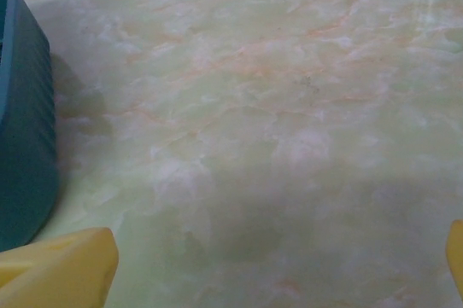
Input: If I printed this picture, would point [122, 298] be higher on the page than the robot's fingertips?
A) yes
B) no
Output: B
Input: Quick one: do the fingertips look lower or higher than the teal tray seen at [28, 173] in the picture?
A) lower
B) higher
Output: A
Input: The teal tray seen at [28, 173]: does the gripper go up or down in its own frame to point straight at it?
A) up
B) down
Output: B
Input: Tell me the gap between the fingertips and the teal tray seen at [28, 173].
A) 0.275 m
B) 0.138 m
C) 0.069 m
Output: B
